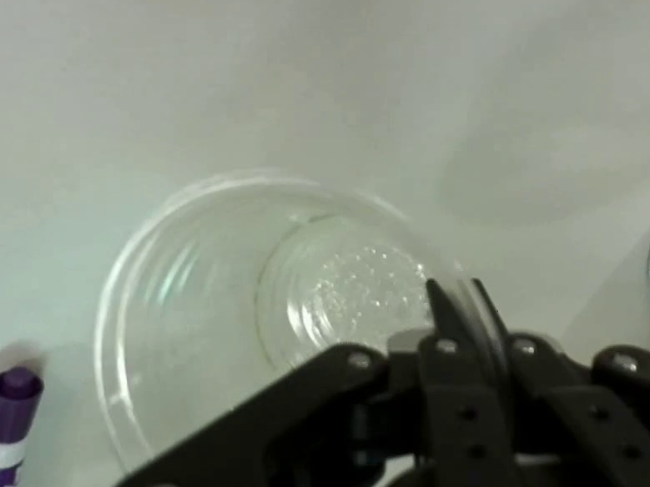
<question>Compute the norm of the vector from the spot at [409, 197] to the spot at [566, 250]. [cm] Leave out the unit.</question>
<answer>10.5</answer>
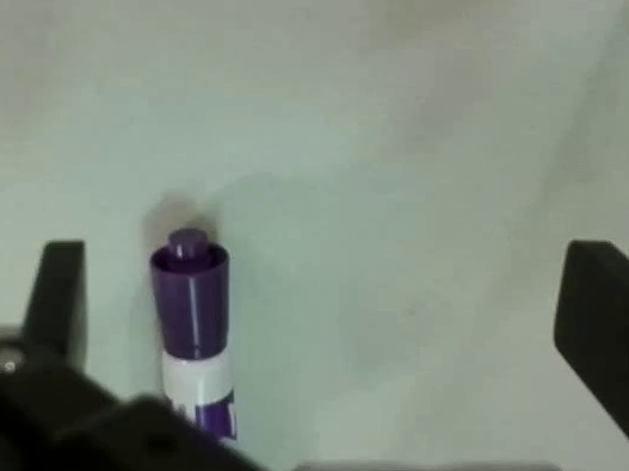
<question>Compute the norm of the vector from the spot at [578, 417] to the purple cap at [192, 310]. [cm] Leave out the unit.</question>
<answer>12.0</answer>
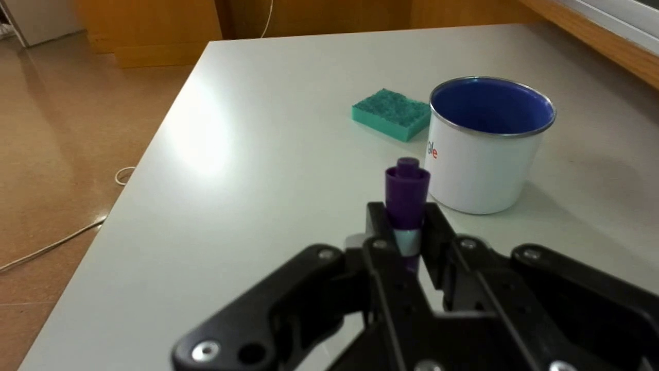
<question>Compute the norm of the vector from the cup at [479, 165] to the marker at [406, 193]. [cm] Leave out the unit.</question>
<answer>18.1</answer>
